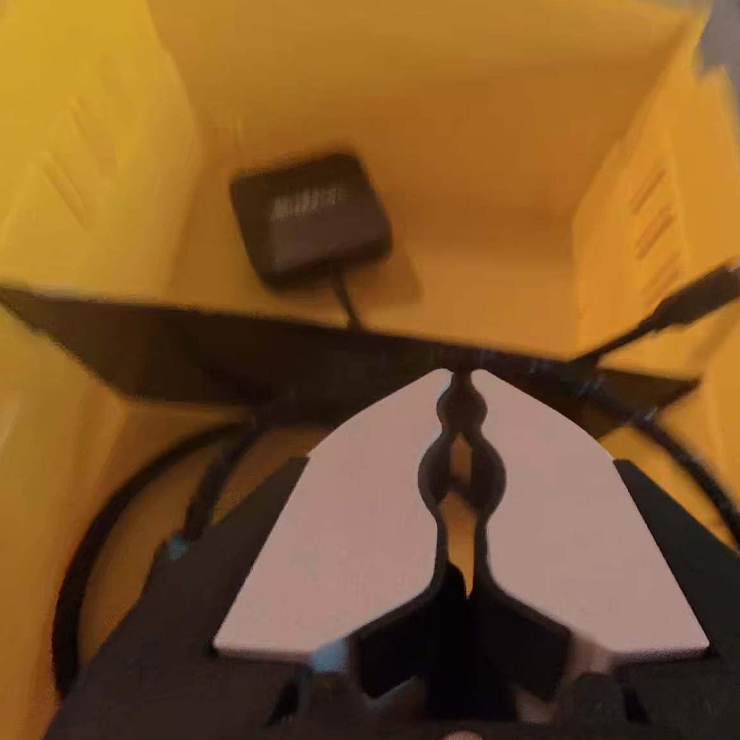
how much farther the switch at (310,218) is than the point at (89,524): 1.5 inches
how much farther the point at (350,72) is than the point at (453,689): 2.5 inches
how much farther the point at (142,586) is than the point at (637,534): 4.6 inches
